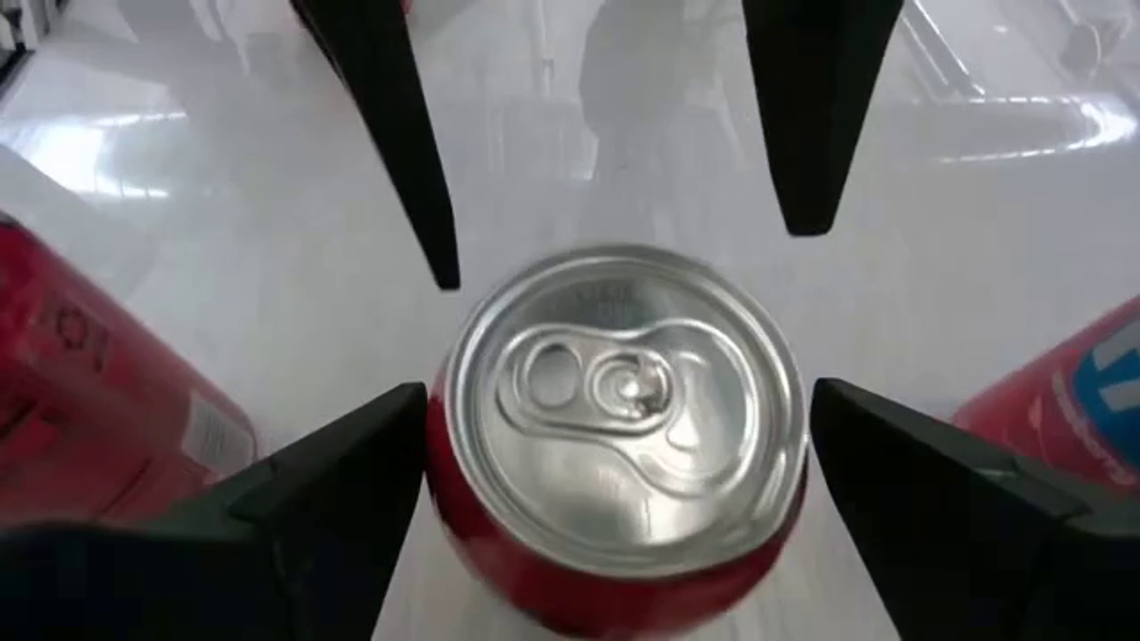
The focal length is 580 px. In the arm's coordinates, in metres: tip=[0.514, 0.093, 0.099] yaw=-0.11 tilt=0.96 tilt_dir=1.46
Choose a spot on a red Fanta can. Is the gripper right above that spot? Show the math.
Red Fanta can: pixel (1058, 410)
Going straight down, the gripper lands at: (620, 418)
Error right in the image: about 0.130 m
Error up in the image: about 0.025 m
Image right, in the arm's axes = (cos(yaw), sin(yaw)) = (cos(-0.11), sin(-0.11)) = (0.994, -0.110)
Image up, in the arm's axes = (-sin(yaw), cos(yaw)) = (0.110, 0.994)
Move = error right * image right + error up * image up = 0.130 * (0.994, -0.110) + 0.025 * (0.110, 0.994) = (0.132, 0.011) m
Goal = tip + move = (0.514, 0.093) + (0.132, 0.011) = (0.646, 0.104) m
Distance to move = sqrt(0.132^2 + 0.011^2) = 0.132 m
Lined up (within 0.02 m)? 0.132 >= 0.02, so no
